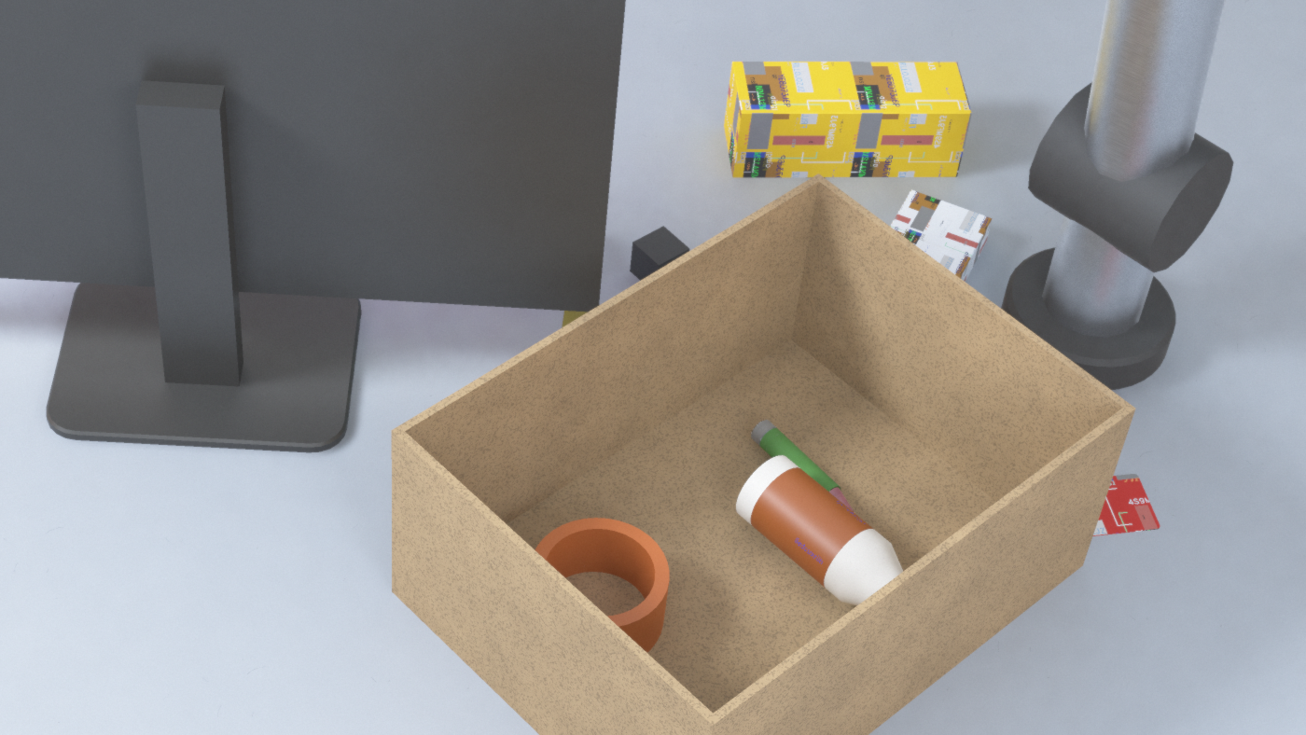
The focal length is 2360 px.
**Question:** For the log: distance between the point at 609,704 and the cube seen at 655,252?
**Answer:** 0.49 metres.

**Question:** Could you check which is nearer to the camera, the box seen at 846,118 or the monitor seen at 290,191?
**Answer:** The monitor.

**Question:** depth of the point at 16,253
**Answer:** 1.70 metres.

**Question:** Q: distance between the monitor seen at 290,191 and the bottle seen at 817,531?
**Answer:** 0.44 metres.

**Question:** Tell me the distance from the viewpoint to the cube seen at 655,252.
**Answer:** 1.86 metres.

**Question:** What's the distance from my viewpoint to the bottle seen at 817,531?
**Answer:** 1.65 metres.

**Question:** What's the distance from my viewpoint to the point at 152,588?
**Answer:** 1.64 metres.

